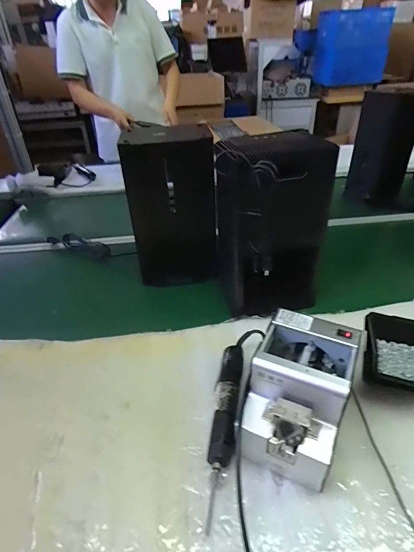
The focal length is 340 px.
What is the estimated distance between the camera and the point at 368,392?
0.57m

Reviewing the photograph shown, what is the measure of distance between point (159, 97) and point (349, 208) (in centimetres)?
105.5

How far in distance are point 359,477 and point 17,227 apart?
4.111ft

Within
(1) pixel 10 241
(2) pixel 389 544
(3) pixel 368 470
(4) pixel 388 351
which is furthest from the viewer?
(1) pixel 10 241

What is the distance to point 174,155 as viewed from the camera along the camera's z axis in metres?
0.71

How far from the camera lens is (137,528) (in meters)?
0.43

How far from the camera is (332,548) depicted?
407 millimetres

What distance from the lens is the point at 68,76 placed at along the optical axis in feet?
4.94

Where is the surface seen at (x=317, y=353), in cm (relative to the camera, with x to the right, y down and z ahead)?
(16.7, 11.7, 51.5)

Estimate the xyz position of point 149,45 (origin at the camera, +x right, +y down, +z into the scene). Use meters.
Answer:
(-0.258, -1.037, 1.538)

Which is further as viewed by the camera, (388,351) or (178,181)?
(178,181)

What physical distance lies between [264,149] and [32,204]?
123.6 centimetres

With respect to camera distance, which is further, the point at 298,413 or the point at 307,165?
the point at 307,165

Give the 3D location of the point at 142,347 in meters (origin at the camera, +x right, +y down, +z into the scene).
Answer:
(-0.128, 0.141, 0.678)

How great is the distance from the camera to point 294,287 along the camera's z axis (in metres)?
0.72

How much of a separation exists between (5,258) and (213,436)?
35.67 inches

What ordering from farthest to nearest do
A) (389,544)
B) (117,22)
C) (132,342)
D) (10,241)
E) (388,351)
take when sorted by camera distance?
(117,22) → (10,241) → (132,342) → (388,351) → (389,544)

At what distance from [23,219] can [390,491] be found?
133.0cm

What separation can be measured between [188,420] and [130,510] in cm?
13.9

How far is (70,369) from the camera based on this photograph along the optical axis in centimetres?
64.3

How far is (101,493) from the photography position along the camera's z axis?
465 mm

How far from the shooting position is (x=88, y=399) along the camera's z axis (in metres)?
0.58
